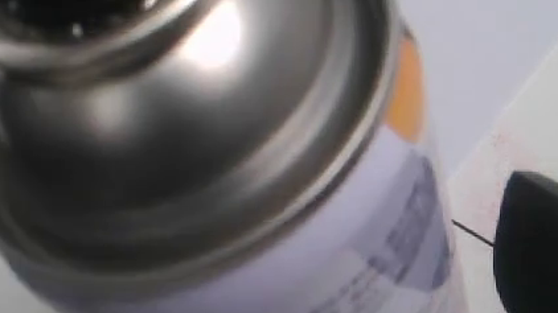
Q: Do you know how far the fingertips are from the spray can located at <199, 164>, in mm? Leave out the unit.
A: 60
